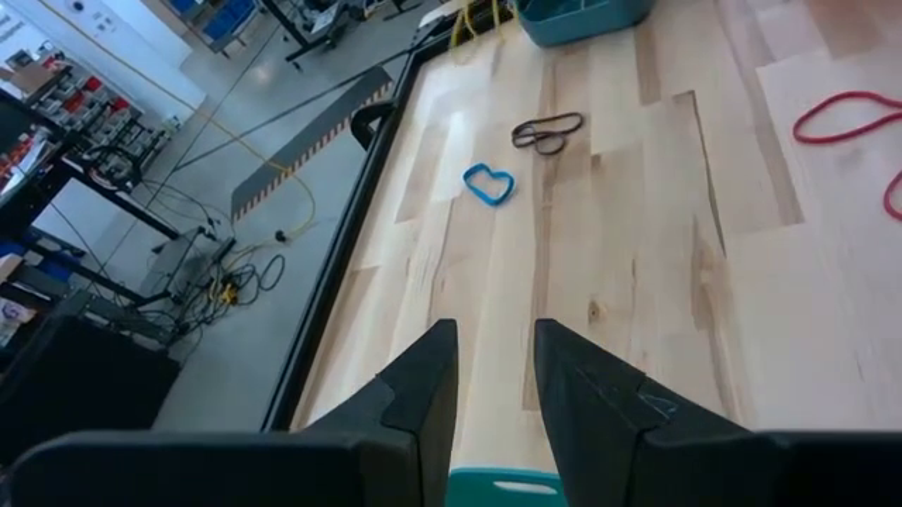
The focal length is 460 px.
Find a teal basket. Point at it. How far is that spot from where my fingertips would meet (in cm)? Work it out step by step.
Where the fingertips would meet: at (497, 337), depth ≈ 11.0 cm
Teal basket: at (565, 23), depth ≈ 49.2 cm
Ahead = object depth - fingertip depth = 49.2 - 11.0 = 38.2 cm
Right of the fingertips ≈ 11.0 cm
Down from the fingertips ≈ -27.4 cm
Distance = √(ahead² + right² + down²) = √(38.2² + 11.0² + (-27.4)²) = 48.3 cm
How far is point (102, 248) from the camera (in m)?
3.61
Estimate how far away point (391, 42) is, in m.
3.44
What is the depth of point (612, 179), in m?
0.37
